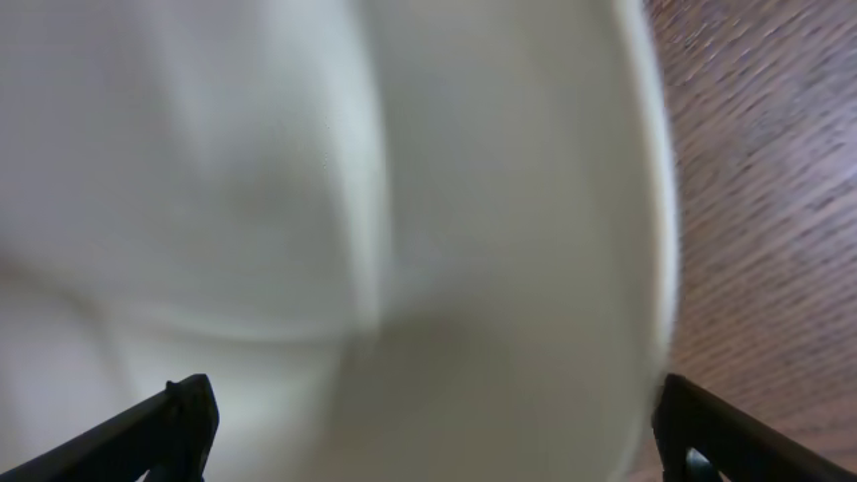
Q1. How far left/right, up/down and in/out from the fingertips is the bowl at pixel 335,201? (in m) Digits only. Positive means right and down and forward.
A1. -0.021, -0.036, 0.026

